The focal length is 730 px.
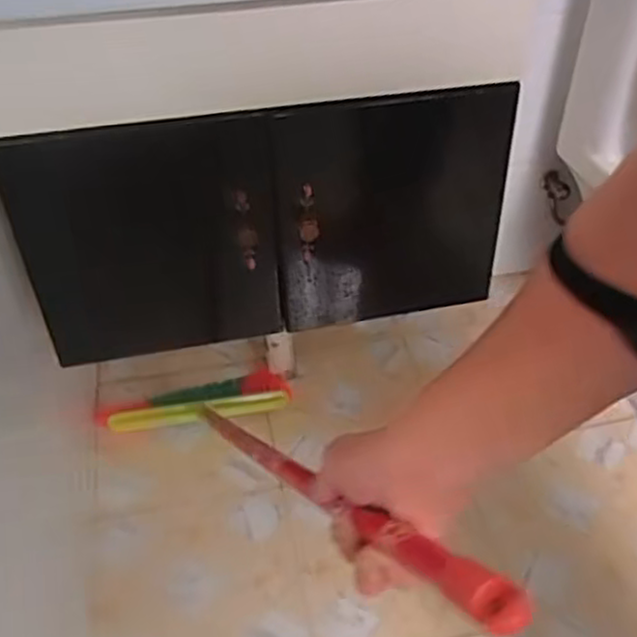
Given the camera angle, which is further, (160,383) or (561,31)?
(160,383)

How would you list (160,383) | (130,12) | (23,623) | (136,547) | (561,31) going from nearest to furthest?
(130,12)
(23,623)
(136,547)
(561,31)
(160,383)

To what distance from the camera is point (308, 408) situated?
54.64 inches

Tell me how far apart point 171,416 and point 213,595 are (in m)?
0.307

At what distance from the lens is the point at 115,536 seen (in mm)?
1101

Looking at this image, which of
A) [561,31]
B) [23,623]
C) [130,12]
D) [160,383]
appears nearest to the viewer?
[130,12]

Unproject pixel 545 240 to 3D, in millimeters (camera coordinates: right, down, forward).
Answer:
(484, -167, 1547)

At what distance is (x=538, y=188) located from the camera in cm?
146.6

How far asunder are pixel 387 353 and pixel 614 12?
720mm

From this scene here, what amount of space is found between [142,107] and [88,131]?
0.197 feet

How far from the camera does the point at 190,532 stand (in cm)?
112.9

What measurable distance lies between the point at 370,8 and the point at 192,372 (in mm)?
866

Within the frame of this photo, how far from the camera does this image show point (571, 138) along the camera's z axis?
4.065 feet

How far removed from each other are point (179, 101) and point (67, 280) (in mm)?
303

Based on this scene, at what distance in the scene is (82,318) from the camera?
945 millimetres

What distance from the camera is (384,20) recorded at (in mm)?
730

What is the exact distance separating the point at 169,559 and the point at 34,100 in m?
0.684

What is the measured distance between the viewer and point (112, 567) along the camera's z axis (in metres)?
1.070

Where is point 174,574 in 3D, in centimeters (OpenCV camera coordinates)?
(-20.7, 36.7, 108.1)

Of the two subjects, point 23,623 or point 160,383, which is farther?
point 160,383

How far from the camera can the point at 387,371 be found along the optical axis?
1458 mm

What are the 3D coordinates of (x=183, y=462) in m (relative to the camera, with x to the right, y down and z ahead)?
(-0.222, 0.235, 1.225)
